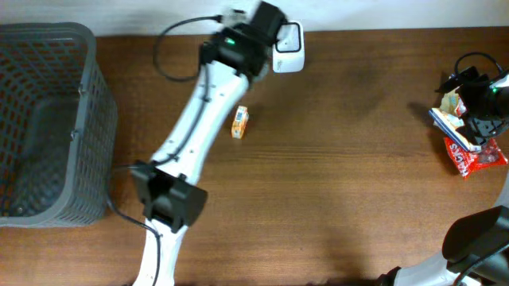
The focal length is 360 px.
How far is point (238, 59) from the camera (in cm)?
53.0
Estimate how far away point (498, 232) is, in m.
0.422
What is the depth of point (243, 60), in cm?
52.9
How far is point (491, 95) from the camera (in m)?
0.618
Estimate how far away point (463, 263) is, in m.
0.474
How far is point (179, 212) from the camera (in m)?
0.530
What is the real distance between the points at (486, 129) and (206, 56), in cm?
53.9
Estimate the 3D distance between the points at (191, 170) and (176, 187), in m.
0.030
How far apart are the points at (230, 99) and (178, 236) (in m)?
0.234
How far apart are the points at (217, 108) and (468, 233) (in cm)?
37.1
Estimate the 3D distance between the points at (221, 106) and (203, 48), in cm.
22.7
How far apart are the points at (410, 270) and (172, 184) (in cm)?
44.8
